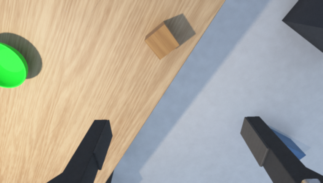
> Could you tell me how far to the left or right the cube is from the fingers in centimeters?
0.7 cm to the left.
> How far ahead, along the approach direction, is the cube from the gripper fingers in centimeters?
About 26.0 cm, forward only.
